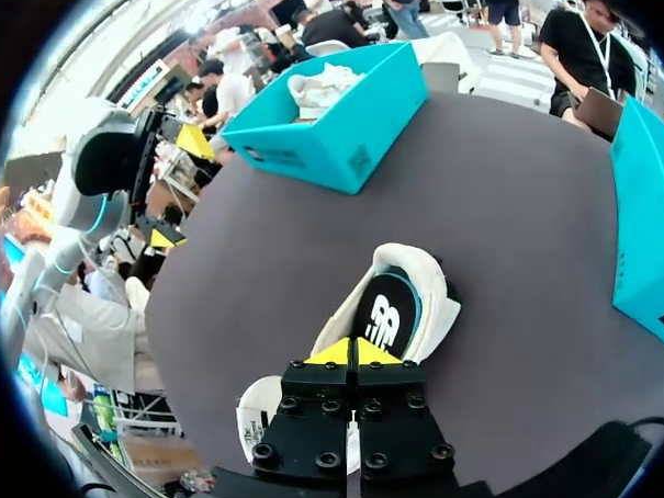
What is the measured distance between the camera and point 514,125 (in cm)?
26.6

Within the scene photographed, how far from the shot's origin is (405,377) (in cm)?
6.9

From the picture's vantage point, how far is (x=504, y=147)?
26.2 centimetres

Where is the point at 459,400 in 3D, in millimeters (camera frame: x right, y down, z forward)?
(129, 160, 175)

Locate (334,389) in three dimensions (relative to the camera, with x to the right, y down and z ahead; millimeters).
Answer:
(0, 47, 68)

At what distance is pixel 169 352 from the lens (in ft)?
1.47

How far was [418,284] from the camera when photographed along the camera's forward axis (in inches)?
5.99

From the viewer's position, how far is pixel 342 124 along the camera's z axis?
0.27 meters

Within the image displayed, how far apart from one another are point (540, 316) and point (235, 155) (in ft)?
2.85

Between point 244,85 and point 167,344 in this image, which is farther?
point 244,85

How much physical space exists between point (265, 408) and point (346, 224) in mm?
268

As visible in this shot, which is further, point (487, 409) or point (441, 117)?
point (441, 117)

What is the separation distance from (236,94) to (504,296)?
222.9 centimetres

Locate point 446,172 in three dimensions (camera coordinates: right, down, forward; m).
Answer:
(0.164, -0.113, 0.296)

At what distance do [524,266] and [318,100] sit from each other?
50.0 cm

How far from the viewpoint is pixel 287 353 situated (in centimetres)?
29.6

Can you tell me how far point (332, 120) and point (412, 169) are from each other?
0.15 m

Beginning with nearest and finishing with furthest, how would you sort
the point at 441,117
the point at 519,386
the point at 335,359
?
1. the point at 335,359
2. the point at 519,386
3. the point at 441,117

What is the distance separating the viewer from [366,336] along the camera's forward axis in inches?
7.64

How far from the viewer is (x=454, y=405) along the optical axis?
0.575 ft

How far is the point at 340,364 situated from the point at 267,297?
0.30 meters

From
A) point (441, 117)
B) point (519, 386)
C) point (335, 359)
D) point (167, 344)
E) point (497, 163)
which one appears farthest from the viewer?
point (167, 344)

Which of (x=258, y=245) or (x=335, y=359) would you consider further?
(x=258, y=245)
